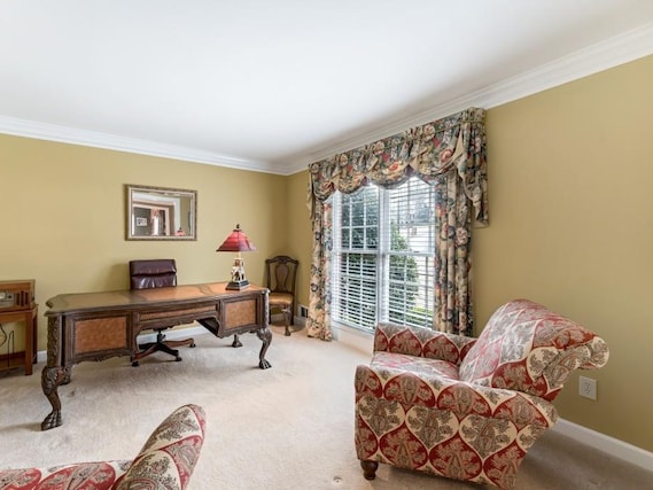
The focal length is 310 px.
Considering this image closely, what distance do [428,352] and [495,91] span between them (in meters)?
2.03

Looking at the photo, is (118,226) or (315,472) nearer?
(315,472)

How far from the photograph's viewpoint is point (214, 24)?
66.9 inches

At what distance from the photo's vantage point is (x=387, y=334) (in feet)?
7.69

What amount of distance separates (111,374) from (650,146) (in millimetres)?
4326

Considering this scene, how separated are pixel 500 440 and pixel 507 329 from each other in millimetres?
534

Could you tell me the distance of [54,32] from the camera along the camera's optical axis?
67.9 inches

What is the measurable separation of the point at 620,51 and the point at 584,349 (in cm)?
180

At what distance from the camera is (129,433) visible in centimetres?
199

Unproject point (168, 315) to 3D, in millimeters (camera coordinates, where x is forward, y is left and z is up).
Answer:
(2482, 1300, -572)

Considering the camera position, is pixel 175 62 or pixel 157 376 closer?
pixel 175 62

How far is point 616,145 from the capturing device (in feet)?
6.33

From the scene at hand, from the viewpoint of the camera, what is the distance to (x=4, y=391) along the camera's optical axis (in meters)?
2.42

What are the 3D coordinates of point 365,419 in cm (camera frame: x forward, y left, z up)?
(160, -20, -90)

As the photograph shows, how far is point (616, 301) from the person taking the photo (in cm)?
193

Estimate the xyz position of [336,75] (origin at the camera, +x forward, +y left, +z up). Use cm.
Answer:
(224, -7, 123)

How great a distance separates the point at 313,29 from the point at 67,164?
122 inches

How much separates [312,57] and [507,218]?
1.82 metres

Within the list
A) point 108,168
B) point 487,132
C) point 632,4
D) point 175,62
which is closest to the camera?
point 632,4

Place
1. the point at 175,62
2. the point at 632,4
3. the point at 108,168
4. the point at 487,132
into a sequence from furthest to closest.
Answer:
the point at 108,168 > the point at 487,132 > the point at 175,62 > the point at 632,4

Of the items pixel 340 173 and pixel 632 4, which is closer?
pixel 632 4

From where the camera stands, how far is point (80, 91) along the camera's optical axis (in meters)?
2.38

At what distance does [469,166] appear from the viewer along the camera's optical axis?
2.50 meters
